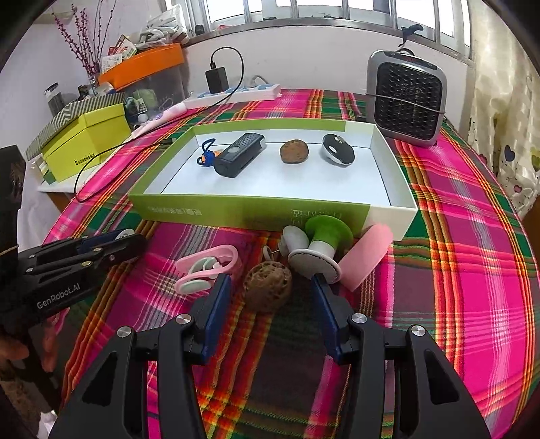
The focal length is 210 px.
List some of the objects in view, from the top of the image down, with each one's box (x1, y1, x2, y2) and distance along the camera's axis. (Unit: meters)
plastic bin with orange lid: [99, 44, 185, 128]; 0.406 m
gray electric heater: [367, 50, 447, 147]; 0.183 m
black power adapter: [206, 62, 229, 94]; 0.398 m
white power strip: [183, 84, 281, 110]; 0.387 m
pink plastic object: [131, 102, 187, 139]; 0.406 m
green and white box: [129, 118, 417, 240]; 0.189 m
black remote control: [214, 133, 266, 178]; 0.197 m
black and white round object: [322, 134, 355, 166]; 0.198 m
pink plastic object: [338, 224, 393, 291]; 0.111 m
pink plastic object: [175, 245, 242, 294]; 0.136 m

